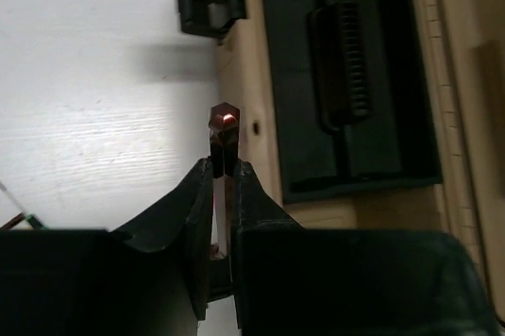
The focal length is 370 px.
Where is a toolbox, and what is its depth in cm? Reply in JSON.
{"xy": [382, 66], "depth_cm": 45.6}
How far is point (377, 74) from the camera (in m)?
0.451
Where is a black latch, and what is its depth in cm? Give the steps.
Position in the image: (209, 14)
Opposite edges: (178, 10), (245, 5)
Apparent size = sqrt((245 - 178)**2 + (10 - 5)**2) = 67 px
True size ~ 6.4 cm
Depth = focal length * true size / apparent size = 370 * 6.4 / 67 = 35.3 cm
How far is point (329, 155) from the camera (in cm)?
41.1
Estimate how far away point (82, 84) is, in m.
0.451
